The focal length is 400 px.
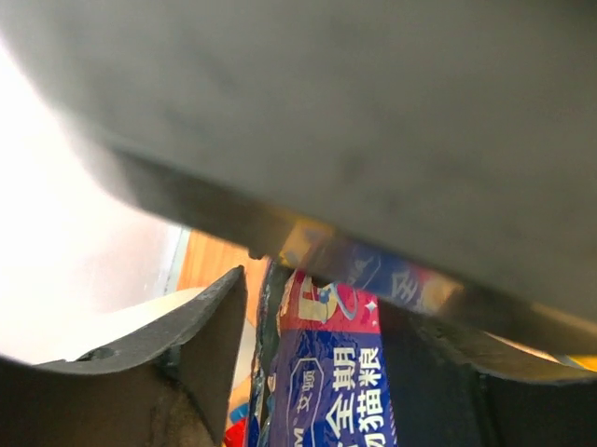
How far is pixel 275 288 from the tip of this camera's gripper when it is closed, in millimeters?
14

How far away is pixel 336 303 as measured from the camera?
185 mm

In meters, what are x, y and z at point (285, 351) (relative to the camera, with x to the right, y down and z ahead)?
(-0.005, 0.048, 0.152)

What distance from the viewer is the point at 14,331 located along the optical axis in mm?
373

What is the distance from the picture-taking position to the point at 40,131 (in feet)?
1.216

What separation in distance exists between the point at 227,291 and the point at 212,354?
3.6 centimetres

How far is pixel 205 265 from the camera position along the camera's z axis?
51.8 centimetres

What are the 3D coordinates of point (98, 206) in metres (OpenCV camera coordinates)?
(-0.212, -0.018, 0.436)

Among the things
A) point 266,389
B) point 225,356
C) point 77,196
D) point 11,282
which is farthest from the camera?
point 77,196

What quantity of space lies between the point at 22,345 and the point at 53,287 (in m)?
0.058

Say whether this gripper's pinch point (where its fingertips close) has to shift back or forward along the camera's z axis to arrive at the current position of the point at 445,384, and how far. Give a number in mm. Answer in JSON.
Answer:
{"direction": "back", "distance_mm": 88}

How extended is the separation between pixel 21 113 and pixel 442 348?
40.2cm

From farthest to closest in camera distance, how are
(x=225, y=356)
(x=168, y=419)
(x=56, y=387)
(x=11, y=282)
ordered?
1. (x=11, y=282)
2. (x=225, y=356)
3. (x=168, y=419)
4. (x=56, y=387)

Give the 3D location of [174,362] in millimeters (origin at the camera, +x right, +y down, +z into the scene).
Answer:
(-20, 23, 67)

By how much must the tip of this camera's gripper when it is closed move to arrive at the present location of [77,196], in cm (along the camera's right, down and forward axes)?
(-22.6, -4.6, 26.2)

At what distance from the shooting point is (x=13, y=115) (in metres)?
0.349

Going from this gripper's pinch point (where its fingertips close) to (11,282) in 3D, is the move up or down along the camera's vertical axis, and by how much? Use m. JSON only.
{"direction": "down", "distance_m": 0.034}

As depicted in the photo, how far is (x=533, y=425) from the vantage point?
0.136 ft

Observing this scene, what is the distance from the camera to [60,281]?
408 mm

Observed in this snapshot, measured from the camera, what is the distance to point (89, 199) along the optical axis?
424mm

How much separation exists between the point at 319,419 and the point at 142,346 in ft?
0.378

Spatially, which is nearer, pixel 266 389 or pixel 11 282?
pixel 266 389

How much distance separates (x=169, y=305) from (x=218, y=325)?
0.331 m

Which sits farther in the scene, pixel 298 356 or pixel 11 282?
pixel 11 282

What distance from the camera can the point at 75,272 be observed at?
0.421 metres

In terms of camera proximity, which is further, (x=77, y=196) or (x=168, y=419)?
(x=77, y=196)

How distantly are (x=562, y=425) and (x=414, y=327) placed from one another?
0.177 feet
